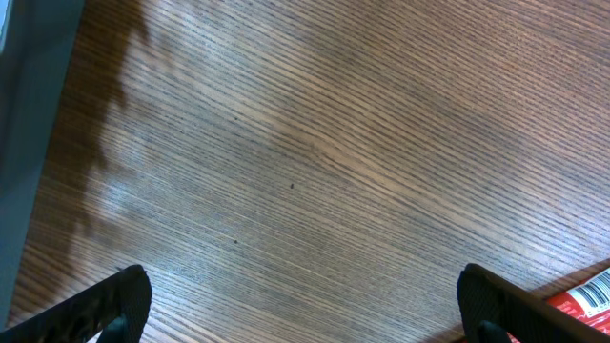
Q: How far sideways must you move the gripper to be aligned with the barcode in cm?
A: Right 14.7cm.
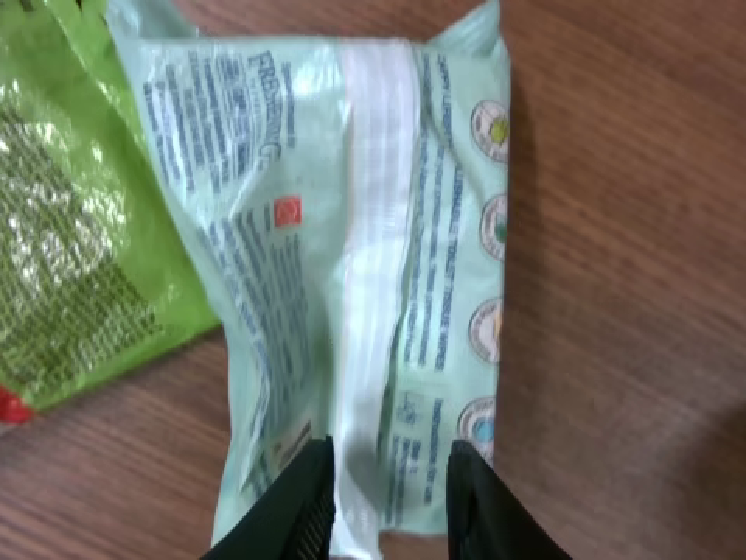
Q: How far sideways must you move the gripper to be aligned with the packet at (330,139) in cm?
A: Left 1.2cm.
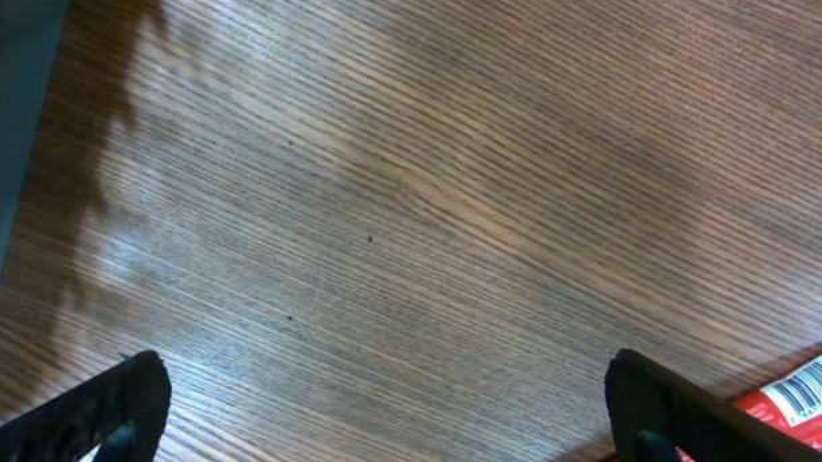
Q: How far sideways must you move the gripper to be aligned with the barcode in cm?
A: Right 14.6cm.
